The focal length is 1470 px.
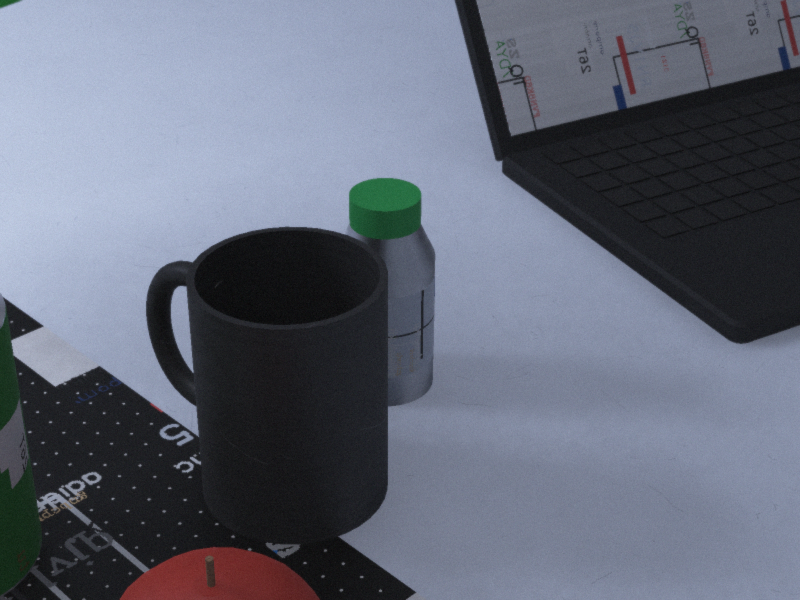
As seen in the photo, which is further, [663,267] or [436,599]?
[663,267]

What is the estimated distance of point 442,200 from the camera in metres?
0.801

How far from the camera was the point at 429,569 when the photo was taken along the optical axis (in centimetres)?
54.9

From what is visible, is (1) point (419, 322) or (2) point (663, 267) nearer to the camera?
(1) point (419, 322)

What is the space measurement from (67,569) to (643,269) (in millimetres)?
324

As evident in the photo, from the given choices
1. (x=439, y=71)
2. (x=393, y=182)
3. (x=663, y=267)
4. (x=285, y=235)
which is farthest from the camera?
(x=439, y=71)

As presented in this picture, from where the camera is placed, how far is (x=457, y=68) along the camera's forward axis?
0.959 metres

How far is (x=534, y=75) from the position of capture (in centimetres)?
83.2

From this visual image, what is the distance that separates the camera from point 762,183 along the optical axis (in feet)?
2.598

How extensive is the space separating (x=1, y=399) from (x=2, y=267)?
25.2 cm

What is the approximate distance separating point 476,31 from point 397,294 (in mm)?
261

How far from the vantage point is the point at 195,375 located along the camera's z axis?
54.8cm

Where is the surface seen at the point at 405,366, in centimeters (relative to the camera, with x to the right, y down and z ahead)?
(0.2, 2.8, 62.9)

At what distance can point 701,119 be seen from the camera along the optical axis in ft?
2.827

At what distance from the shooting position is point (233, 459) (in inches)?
21.46

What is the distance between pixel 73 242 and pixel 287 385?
0.912ft

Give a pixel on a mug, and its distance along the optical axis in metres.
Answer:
(283, 382), 0.520 metres

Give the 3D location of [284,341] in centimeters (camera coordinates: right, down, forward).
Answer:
(-4.0, 1.4, 51.1)
